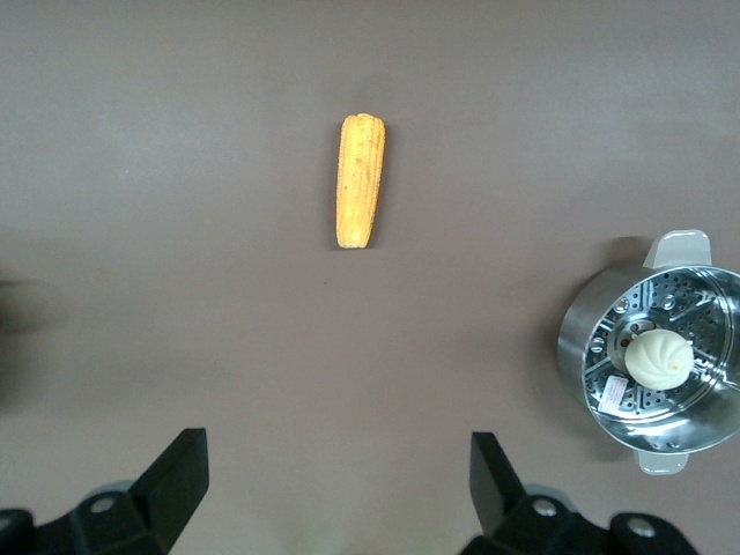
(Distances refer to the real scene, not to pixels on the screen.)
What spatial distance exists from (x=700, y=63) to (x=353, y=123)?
0.423 m

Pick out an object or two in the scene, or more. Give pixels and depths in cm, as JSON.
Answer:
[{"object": "perforated steel steamer basket", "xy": [577, 335], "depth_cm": 54.7}, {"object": "white bun", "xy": [657, 356], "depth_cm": 55.9}]

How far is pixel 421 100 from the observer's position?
0.539m

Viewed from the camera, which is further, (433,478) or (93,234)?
(433,478)

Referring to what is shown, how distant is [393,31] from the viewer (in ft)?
1.715

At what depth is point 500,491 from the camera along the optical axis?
0.114 metres

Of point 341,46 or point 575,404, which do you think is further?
point 575,404

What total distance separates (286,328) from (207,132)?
10.48 inches

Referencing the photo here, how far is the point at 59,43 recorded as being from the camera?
0.524 meters

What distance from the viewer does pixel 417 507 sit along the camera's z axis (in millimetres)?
653

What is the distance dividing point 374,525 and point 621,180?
588 mm

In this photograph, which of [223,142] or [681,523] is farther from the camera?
[681,523]

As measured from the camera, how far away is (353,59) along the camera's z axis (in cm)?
52.9

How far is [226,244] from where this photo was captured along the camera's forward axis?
0.574 m

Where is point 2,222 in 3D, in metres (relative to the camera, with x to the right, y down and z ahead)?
(-0.474, -0.073, 0.568)

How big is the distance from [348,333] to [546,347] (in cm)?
26.8

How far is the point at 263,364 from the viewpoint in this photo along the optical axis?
1.993ft

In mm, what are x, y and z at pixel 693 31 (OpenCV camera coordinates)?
(378, -293, 525)
